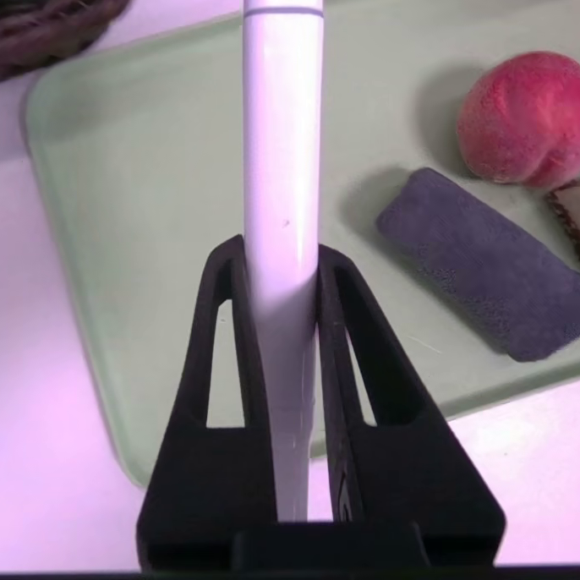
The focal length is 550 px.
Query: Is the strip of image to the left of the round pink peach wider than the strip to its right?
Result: yes
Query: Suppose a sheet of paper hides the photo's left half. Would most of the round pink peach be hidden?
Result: no
